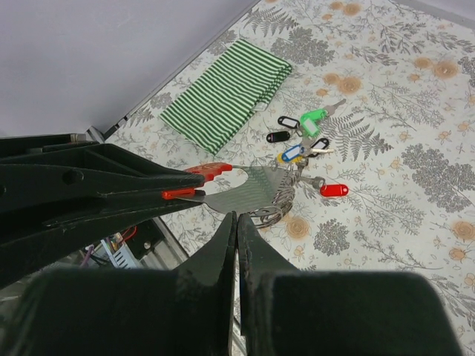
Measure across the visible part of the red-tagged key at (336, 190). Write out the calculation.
Physical size ≈ 4.8 cm
Edges: (320, 191), (348, 190)
Apparent size = √((348 − 320)² + (191 − 190)²) = 28 px
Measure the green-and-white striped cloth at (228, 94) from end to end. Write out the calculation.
Physical size ≈ 27.0 cm
Edges: (185, 136), (270, 54)
Apparent size = √((270 − 185)² + (136 − 54)²) = 118 px
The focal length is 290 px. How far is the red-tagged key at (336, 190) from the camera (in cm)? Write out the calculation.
Depth = focal length × physical size / apparent size = 290 × 4.8 / 28 = 49.7 cm
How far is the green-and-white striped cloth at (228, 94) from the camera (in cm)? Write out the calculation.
Depth = focal length × physical size / apparent size = 290 × 27.0 / 118 = 66.4 cm
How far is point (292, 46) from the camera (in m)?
0.673
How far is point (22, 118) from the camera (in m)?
0.647
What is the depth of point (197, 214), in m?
0.575
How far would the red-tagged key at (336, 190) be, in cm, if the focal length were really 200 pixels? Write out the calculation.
Depth = focal length × physical size / apparent size = 200 × 4.8 / 28 = 34.3 cm
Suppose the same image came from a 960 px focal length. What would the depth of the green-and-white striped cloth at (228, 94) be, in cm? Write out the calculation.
Depth = focal length × physical size / apparent size = 960 × 27.0 / 118 = 219.7 cm
